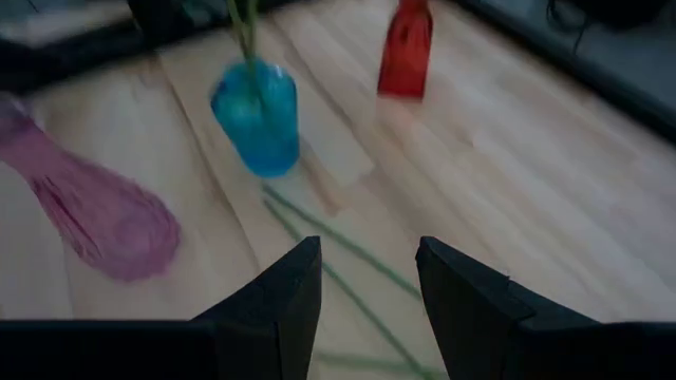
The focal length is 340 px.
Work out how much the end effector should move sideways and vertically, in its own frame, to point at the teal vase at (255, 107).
left 0.077 m, then up 0.024 m
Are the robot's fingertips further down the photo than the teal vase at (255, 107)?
yes
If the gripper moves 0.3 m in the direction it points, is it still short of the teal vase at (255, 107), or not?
no
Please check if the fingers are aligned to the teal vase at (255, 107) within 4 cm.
no
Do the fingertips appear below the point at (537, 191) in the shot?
yes
